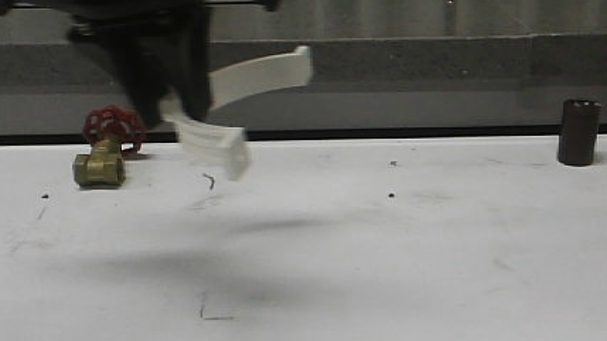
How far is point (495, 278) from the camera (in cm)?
43.8
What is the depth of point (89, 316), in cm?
40.8
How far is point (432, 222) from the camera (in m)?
0.508
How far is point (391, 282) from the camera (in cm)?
43.7
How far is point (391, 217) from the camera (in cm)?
51.8
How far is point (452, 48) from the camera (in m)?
0.616
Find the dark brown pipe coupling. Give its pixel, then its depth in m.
(580, 118), 0.574 m
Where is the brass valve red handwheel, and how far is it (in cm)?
(113, 133), 59.8 cm
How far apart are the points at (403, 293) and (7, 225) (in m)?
0.302
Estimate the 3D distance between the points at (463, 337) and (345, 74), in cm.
31.5
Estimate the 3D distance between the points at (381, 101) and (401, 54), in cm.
5.4
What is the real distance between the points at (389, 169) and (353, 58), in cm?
10.6
